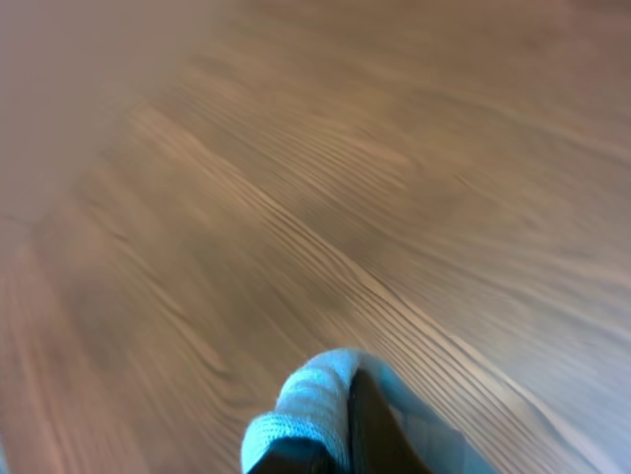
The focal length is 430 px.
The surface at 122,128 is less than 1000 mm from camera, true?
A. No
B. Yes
B
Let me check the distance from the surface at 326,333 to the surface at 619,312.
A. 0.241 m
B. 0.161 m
A
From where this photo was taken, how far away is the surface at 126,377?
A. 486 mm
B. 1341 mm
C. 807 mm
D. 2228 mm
A
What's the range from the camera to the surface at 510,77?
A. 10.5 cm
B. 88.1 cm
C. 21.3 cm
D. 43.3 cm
D
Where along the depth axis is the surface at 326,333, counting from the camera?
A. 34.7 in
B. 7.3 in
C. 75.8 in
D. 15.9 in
D
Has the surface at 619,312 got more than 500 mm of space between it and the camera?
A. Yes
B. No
B
